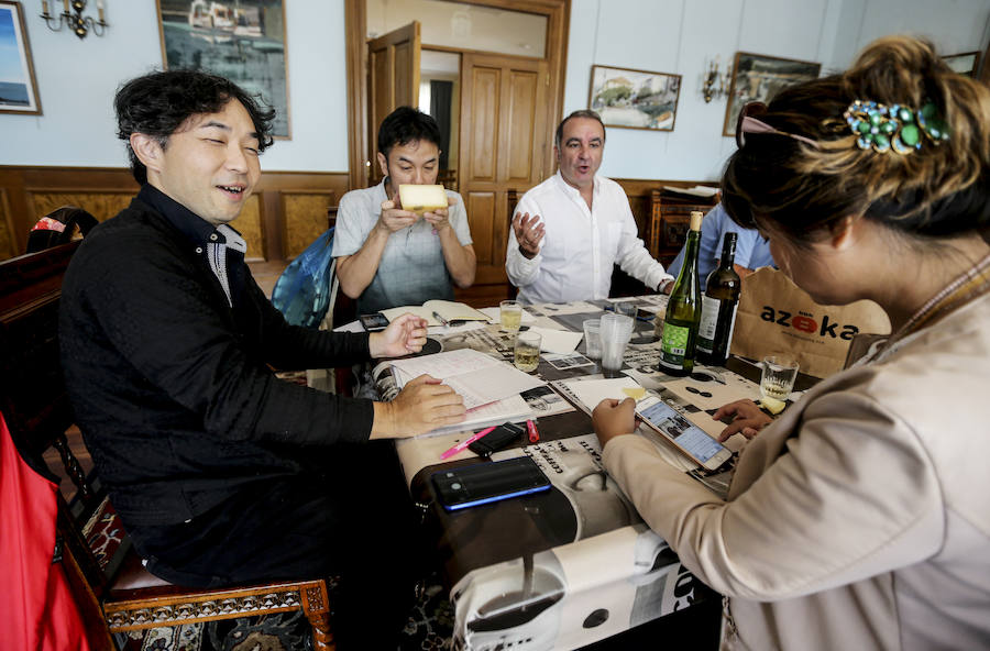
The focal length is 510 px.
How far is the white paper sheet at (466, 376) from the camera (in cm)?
119.9
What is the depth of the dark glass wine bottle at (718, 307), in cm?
134.2
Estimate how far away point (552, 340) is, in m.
1.47
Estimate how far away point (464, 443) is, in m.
0.92
